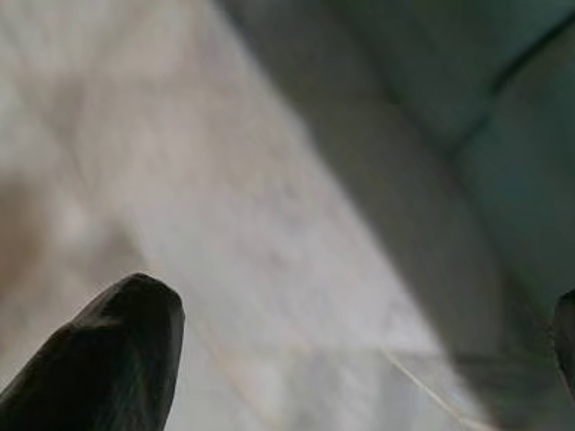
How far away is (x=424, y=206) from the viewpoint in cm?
71.7

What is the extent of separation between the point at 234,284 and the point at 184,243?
6.8 centimetres

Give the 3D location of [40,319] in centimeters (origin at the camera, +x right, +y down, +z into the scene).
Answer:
(-25.0, 10.7, 61.8)

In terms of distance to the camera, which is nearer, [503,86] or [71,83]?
[503,86]

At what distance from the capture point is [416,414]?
0.65m

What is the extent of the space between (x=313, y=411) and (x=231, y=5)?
1.565ft

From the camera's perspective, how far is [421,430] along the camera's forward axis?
0.64m

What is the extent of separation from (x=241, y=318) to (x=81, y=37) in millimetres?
357

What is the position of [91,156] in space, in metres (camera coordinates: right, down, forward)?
(-0.208, -0.062, 0.662)

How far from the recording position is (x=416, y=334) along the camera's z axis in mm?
669

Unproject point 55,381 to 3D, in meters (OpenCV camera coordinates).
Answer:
(-0.026, 0.019, 0.069)

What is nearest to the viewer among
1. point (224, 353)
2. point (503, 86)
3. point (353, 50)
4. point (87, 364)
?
point (87, 364)

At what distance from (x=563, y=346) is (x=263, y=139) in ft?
2.00

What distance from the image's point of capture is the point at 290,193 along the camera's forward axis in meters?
0.68

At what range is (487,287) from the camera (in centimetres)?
70.3

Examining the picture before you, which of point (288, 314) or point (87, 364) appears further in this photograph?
point (288, 314)

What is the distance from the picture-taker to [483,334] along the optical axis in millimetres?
684

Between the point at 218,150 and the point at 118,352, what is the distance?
610mm

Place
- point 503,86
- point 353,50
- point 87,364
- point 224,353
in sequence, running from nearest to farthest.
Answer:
point 87,364, point 503,86, point 224,353, point 353,50

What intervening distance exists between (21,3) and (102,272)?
0.32 m

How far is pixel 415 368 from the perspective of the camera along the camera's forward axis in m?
0.66

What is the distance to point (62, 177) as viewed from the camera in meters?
0.66
